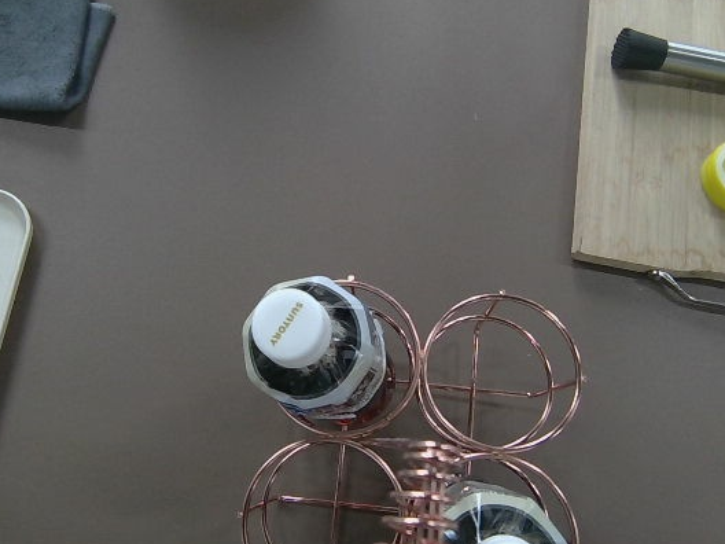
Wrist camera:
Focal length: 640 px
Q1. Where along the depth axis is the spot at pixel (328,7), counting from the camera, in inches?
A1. approximately 22.1 in

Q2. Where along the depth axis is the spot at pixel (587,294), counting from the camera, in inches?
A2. approximately 19.7 in

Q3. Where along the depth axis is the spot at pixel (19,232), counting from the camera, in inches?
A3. approximately 18.8 in

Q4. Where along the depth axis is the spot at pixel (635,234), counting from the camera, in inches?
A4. approximately 19.9 in

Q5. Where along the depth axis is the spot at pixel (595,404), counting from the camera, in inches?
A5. approximately 18.7 in

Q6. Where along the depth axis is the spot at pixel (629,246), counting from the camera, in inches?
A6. approximately 19.8 in

